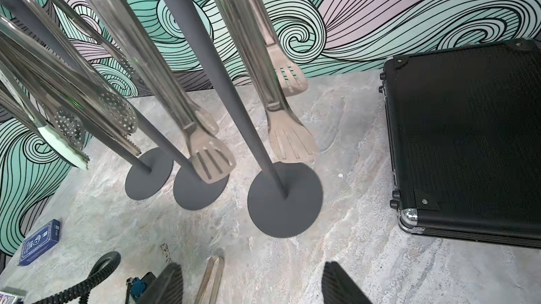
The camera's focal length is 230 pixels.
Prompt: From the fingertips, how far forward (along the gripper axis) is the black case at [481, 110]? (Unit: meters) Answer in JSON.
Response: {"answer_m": 0.268}

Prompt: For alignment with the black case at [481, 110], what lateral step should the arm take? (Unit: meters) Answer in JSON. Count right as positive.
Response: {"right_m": 0.343}

